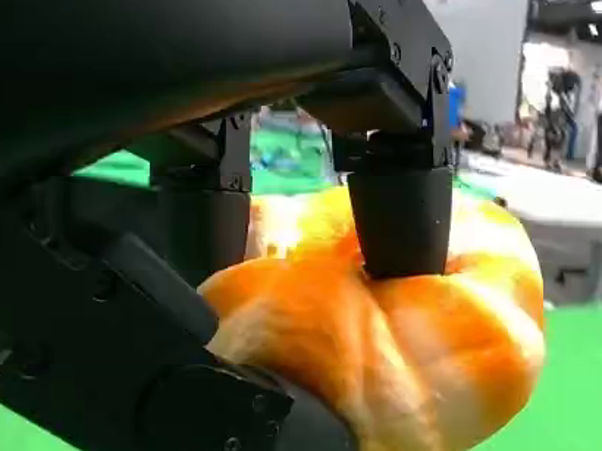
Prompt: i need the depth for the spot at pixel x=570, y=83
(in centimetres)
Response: 491 centimeters

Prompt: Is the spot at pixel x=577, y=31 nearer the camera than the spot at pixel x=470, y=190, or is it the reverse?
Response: the spot at pixel x=470, y=190

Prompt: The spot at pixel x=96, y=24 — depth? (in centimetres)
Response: 6 centimeters

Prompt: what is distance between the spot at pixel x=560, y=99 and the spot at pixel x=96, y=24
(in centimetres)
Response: 552 centimeters

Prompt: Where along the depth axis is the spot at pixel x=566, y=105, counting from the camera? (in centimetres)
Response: 493 centimeters

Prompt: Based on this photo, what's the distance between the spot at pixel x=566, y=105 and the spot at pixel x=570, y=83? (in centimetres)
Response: 20 centimeters

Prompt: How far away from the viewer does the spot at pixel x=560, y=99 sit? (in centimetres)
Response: 494 centimeters

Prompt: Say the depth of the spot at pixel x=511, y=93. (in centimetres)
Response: 120 centimeters

